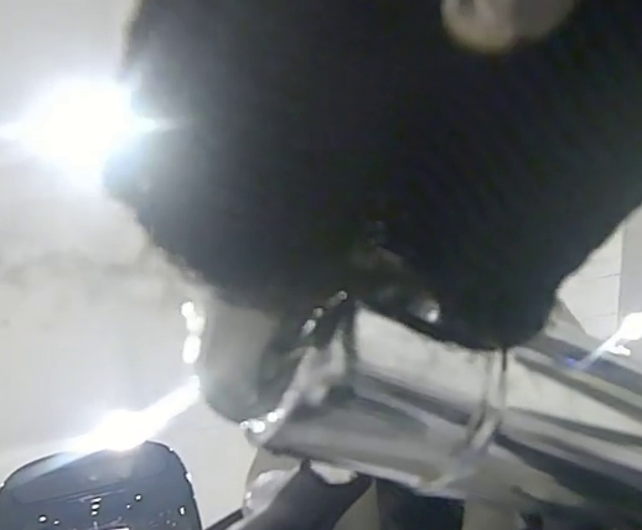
Guess how far the spot at (x=558, y=521) is from the lens. Use cm. 7.3cm
70cm: is the spot at (x=30, y=487) farther than that from the camera? Yes or no? No
Give me the depth of the lock at (x=538, y=435). Use cm. 6.6cm
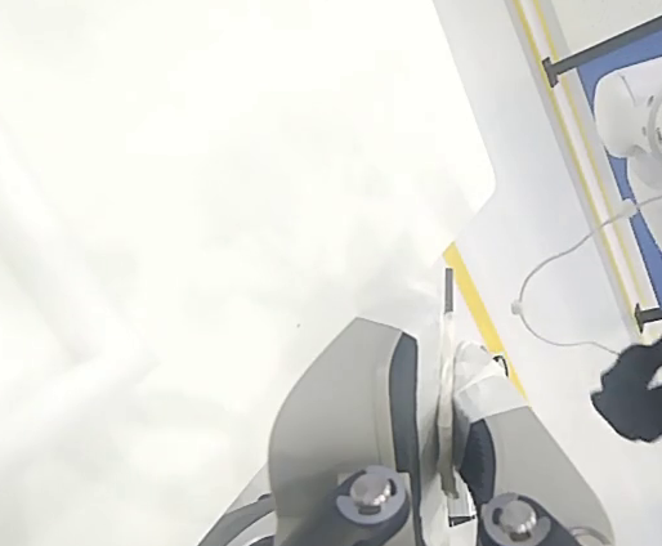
Guess how far the spot at (x=506, y=48) is from the lens. Use cm. 268.4cm
24cm: is the key at (x=446, y=376) farther than that from the camera? Yes or no? No
Give me the depth of the spot at (x=548, y=216). Use cm. 265.4cm
